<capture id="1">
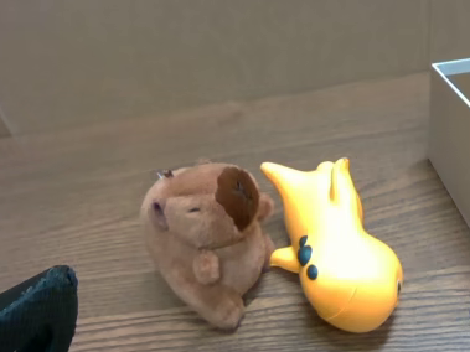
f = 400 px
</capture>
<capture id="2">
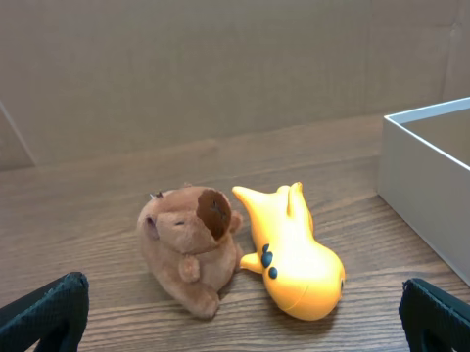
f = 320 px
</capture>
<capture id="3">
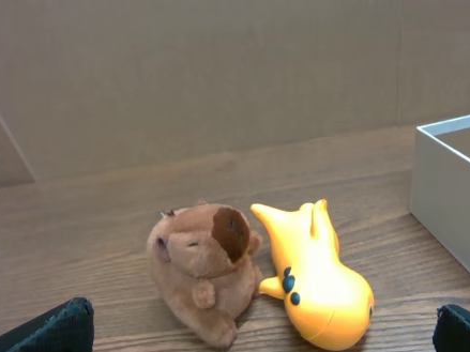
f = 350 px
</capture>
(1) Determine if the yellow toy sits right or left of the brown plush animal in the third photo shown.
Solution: Right
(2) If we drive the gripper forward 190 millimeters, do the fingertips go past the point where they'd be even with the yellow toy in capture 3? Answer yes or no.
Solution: Yes
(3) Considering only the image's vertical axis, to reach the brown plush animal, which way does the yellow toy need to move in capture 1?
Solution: Up
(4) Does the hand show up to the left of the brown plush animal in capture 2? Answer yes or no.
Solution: No
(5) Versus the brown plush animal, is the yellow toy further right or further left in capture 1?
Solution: Right
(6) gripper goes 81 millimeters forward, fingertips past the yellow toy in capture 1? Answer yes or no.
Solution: No
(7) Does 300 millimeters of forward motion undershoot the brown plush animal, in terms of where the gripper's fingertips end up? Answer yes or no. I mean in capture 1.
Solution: No
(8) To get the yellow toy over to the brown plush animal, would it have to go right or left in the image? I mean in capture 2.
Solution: Left
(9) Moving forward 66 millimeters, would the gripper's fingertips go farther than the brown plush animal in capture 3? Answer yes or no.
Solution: No
